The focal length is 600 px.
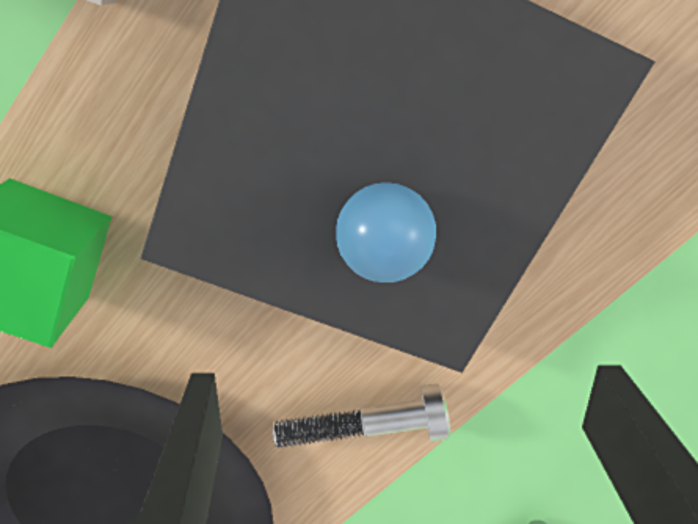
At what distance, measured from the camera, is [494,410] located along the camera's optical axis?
354 mm

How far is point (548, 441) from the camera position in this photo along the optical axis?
0.36 metres

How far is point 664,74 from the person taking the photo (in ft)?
0.90

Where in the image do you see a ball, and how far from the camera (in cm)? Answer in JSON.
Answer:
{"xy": [386, 232], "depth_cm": 22.2}

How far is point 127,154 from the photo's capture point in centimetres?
28.2

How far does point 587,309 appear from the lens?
0.33 m

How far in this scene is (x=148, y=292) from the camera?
1.029ft

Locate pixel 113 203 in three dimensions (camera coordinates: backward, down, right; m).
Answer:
(-0.292, -0.029, -0.116)

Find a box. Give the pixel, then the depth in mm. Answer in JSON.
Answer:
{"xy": [370, 99], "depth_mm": 239}

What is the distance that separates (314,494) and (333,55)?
0.27 m

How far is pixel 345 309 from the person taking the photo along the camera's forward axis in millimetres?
279

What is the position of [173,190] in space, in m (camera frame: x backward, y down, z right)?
(-0.252, -0.030, -0.074)

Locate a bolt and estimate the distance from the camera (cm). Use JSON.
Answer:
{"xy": [370, 421], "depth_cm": 32.7}

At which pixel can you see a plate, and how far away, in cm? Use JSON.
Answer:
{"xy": [74, 482], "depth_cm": 36.4}

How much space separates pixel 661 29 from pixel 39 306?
0.970 ft

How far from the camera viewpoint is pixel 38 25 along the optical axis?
0.26 m

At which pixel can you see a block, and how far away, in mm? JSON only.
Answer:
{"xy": [22, 261], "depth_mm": 249}
